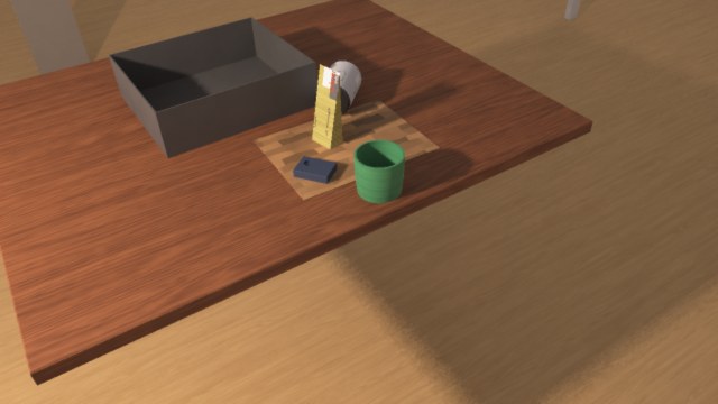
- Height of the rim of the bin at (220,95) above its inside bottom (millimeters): 96mm
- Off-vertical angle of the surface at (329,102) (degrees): 13 deg
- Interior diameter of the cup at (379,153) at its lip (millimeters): 77mm
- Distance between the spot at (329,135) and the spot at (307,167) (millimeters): 93mm
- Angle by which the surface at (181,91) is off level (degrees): 0 deg
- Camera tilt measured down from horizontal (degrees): 40 deg
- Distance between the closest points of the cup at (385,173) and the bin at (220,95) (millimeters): 264mm
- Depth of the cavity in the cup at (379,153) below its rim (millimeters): 71mm
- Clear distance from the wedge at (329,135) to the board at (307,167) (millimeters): 53mm
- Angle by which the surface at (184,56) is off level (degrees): 90 deg
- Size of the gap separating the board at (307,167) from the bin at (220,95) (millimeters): 163mm
